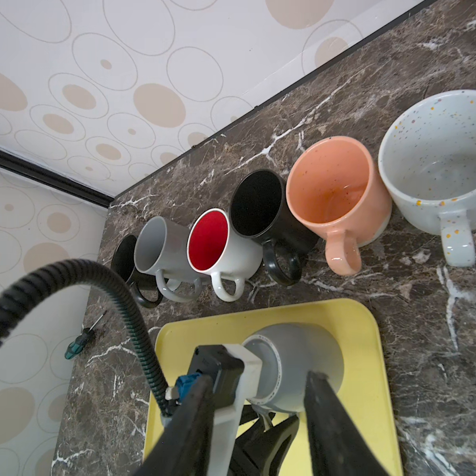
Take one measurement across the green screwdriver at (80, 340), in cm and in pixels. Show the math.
Real size ≈ 15.1 cm
Opposite edges: (65, 358), (107, 311)
Size in pixels = sqrt((107 - 65)^2 + (358 - 311)^2) = 63 px
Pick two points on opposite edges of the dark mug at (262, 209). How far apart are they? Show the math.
Real size ≈ 12.0 cm
Opposite edges: (241, 182), (301, 259)
Size in pixels = sqrt((301 - 241)^2 + (259 - 182)^2) = 98 px
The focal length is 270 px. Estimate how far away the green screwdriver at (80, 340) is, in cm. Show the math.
Distance from the camera = focal length * real size / size in pixels = 270 * 15.1 / 63 = 64.7 cm
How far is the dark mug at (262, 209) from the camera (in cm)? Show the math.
Distance from the camera = focal length * real size / size in pixels = 270 * 12.0 / 98 = 33.1 cm
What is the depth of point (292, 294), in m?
0.35
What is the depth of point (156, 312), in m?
0.53
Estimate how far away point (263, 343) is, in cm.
25.0
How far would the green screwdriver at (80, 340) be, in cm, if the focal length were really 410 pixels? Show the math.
Distance from the camera = focal length * real size / size in pixels = 410 * 15.1 / 63 = 98.3 cm
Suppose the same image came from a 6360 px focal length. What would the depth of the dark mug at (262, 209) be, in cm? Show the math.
Distance from the camera = focal length * real size / size in pixels = 6360 * 12.0 / 98 = 778.8 cm
